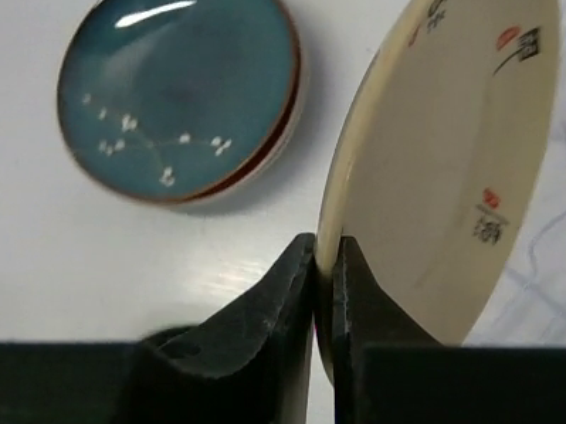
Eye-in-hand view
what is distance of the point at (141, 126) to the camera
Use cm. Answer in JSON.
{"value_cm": 48.3}
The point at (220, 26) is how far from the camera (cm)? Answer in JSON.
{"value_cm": 47.8}
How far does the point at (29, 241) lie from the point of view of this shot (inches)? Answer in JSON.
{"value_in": 21.2}
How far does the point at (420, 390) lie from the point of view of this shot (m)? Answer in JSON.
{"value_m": 0.032}
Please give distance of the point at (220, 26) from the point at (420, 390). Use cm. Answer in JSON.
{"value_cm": 48.1}
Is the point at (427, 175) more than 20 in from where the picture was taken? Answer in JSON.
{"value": false}
